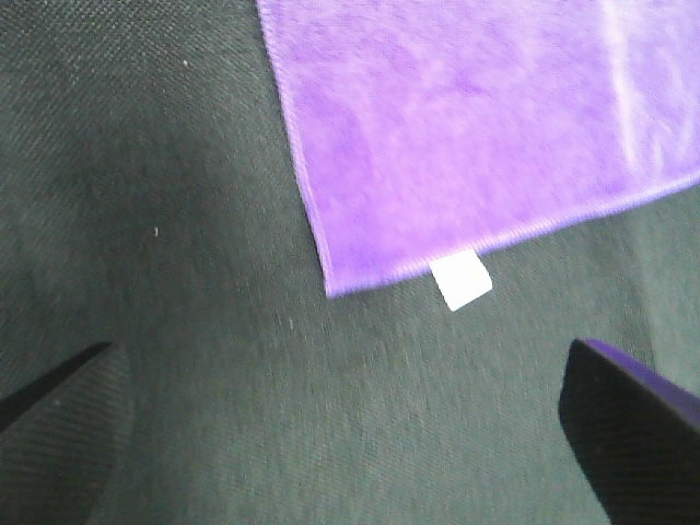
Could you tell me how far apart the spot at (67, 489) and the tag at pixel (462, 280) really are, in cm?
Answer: 19.9
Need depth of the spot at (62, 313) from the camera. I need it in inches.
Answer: 7.5
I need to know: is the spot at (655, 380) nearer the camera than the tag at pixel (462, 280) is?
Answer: Yes
